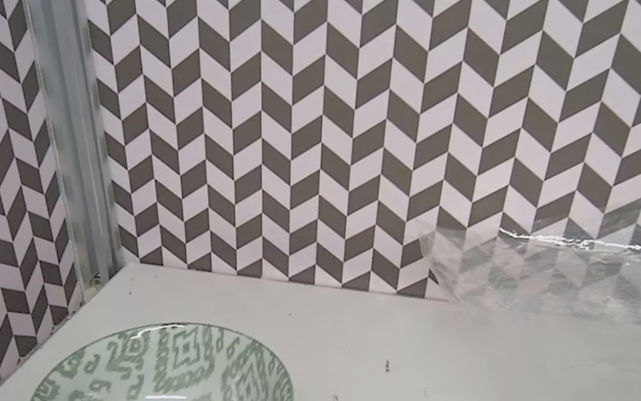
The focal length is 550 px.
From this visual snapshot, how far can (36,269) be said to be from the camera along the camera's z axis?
0.474m

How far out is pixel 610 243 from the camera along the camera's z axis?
1.657 ft

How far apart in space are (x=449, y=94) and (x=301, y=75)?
0.390 feet

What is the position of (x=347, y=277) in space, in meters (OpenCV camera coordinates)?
(0.024, 0.073, 0.530)

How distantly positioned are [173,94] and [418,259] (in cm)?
26.0

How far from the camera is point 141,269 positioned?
493 millimetres

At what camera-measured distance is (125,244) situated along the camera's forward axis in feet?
1.763

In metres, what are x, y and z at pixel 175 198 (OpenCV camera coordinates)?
(-0.139, 0.001, 0.518)

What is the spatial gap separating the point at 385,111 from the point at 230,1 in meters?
0.150

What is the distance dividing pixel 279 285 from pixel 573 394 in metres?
0.231

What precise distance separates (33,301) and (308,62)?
1.037 ft

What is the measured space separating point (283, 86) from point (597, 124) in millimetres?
248

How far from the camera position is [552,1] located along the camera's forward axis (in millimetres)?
454

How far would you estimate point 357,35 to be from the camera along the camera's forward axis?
46.8 centimetres

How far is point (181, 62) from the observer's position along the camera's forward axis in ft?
1.583

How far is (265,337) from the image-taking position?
405 millimetres

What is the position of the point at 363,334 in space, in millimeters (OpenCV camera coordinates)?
(32, 98, 418)

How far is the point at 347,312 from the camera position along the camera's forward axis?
1.460ft
